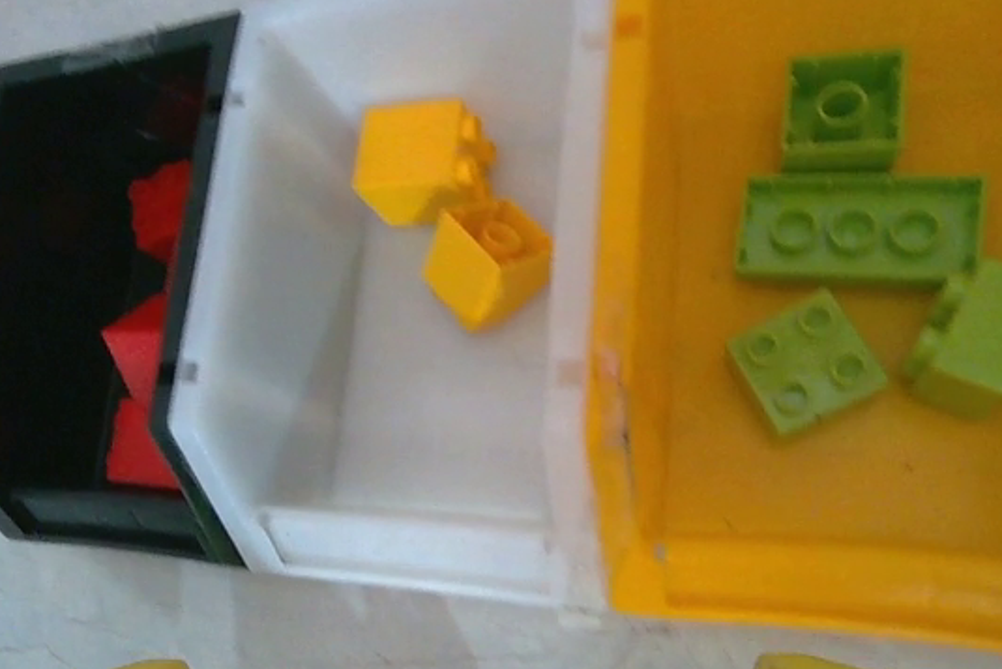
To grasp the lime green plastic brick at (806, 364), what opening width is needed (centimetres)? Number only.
3.2
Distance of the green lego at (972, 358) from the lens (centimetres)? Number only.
18.0
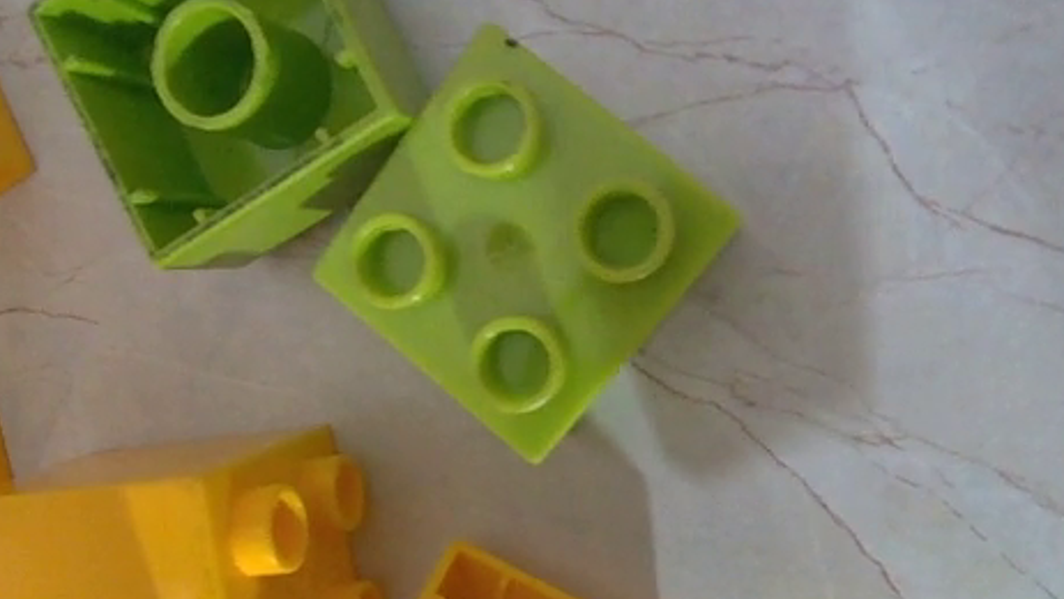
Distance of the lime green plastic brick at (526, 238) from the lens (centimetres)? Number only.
8.7
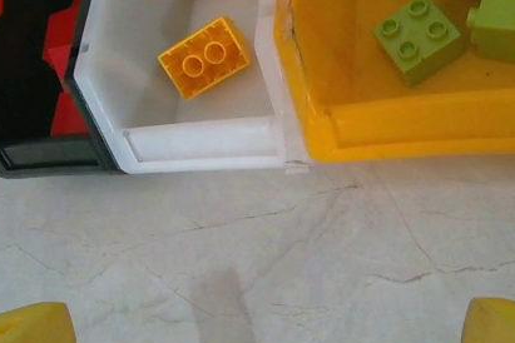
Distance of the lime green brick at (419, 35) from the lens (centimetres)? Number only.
23.7
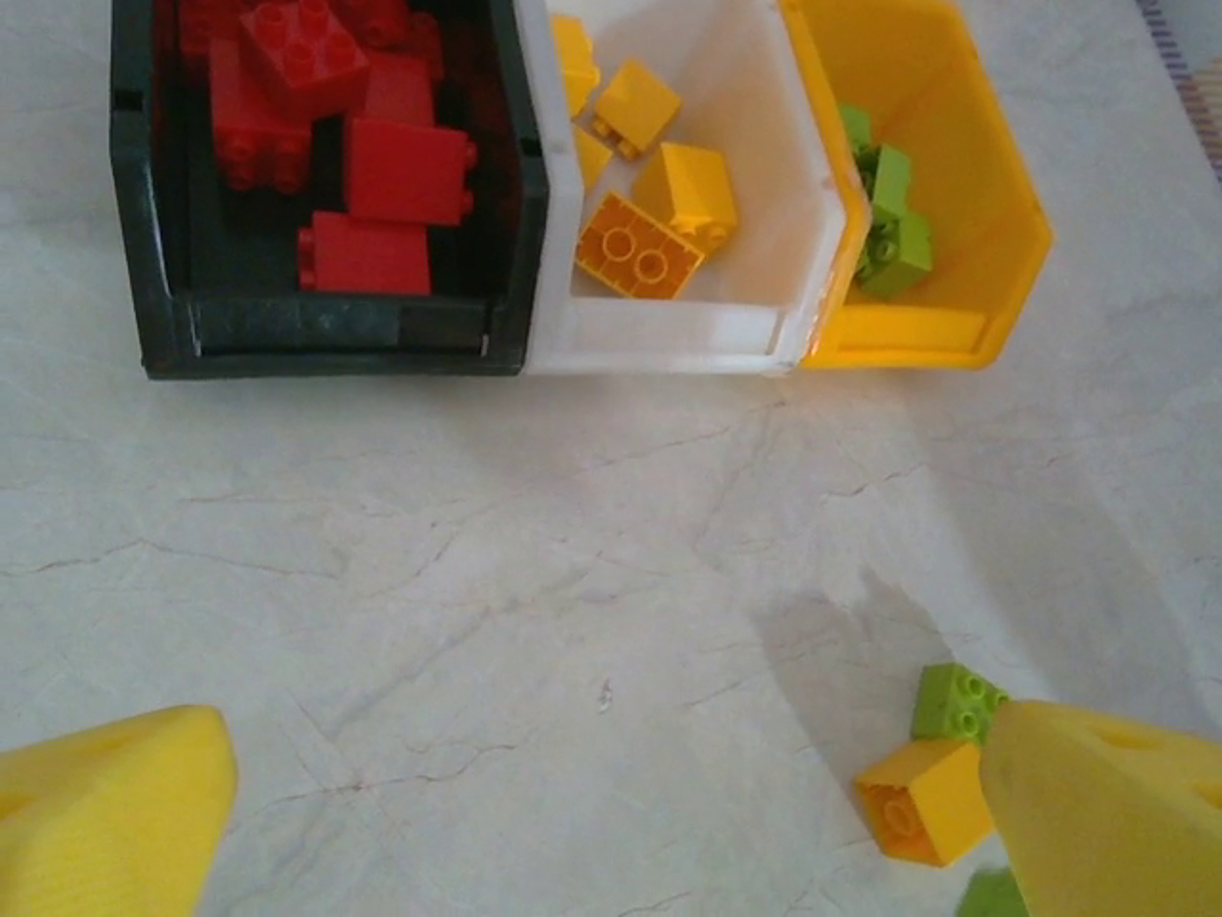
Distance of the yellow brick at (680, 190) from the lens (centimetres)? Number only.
32.1
